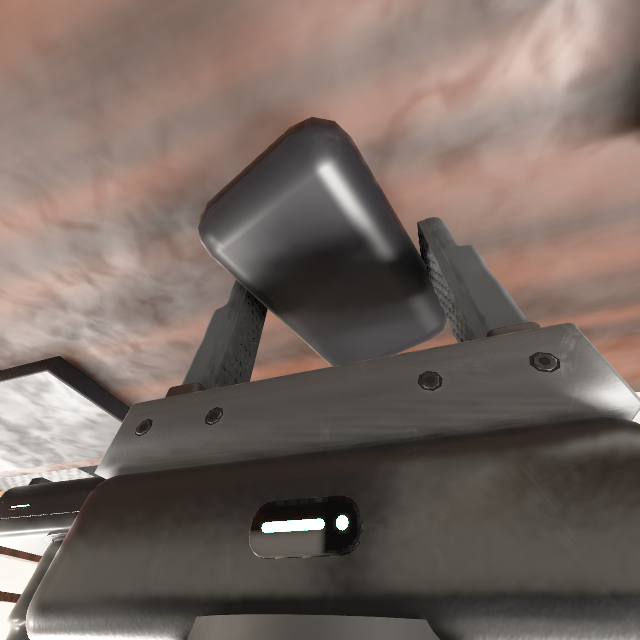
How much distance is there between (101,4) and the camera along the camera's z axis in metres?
0.126

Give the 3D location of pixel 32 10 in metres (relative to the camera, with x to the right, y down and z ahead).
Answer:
(-0.122, -0.132, 0.128)

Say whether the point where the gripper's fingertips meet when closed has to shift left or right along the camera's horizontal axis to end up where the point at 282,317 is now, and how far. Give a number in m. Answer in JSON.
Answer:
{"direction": "left", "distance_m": 0.026}

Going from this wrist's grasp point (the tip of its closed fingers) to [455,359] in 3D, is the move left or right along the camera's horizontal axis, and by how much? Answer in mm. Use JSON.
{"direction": "right", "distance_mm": 20}

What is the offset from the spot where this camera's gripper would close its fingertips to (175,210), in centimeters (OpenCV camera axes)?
(-9.7, -3.8, 3.3)

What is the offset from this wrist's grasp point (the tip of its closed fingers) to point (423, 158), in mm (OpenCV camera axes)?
(47, -58, 10)

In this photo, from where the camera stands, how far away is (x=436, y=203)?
178mm

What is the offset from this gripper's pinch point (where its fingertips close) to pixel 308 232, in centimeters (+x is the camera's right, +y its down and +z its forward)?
(-1.2, -0.3, -4.2)

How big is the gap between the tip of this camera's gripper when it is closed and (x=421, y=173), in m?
0.073

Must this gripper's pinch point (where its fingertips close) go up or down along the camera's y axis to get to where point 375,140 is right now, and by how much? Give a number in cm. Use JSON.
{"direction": "up", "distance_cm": 6.5}

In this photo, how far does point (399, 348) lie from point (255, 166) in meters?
0.103

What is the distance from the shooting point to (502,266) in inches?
8.06

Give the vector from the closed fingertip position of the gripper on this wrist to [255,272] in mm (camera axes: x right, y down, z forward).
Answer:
(-34, 10, -30)

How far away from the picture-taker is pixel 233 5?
125mm

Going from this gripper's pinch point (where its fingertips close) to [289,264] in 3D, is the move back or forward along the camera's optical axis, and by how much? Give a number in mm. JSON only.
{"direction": "back", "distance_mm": 33}

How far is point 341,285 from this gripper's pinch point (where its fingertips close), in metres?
0.031

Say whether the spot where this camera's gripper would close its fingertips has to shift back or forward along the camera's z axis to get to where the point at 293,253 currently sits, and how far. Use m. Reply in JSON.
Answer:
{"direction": "back", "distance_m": 0.036}

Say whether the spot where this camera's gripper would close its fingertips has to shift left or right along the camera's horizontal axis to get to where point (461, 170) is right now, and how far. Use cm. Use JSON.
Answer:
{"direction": "right", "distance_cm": 6.9}

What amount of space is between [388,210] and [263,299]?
0.208 ft

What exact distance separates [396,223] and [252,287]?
2.52 inches
